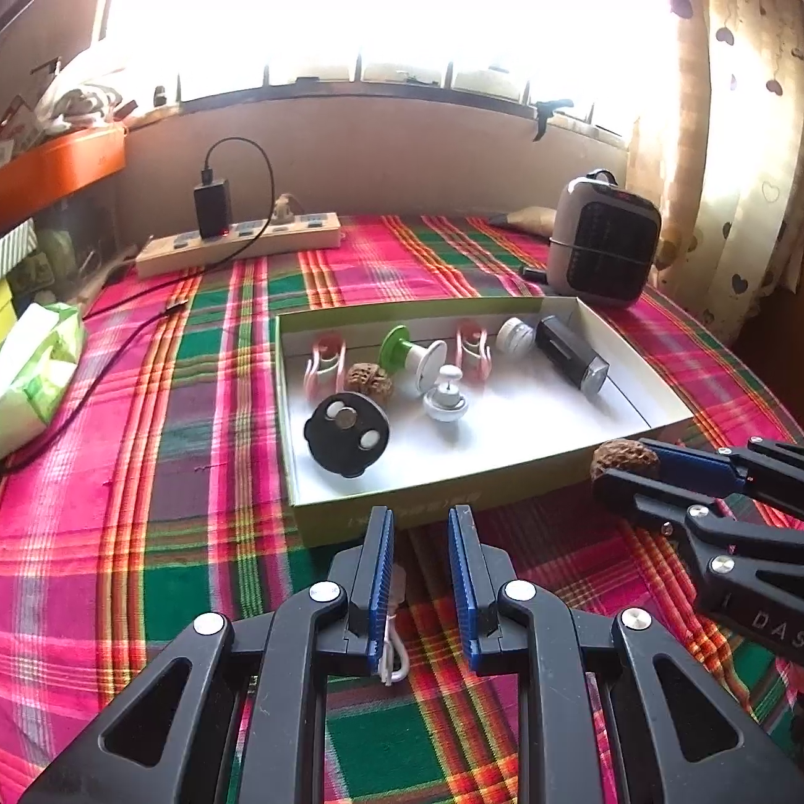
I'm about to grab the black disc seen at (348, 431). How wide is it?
4.1 centimetres or so.

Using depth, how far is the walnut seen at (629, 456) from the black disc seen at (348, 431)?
It's about 13.0 centimetres.

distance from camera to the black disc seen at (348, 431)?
The camera is 18.5 centimetres from the black disc seen at (348, 431).

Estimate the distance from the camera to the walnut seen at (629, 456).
The walnut seen at (629, 456) sits about 13.8 centimetres away.

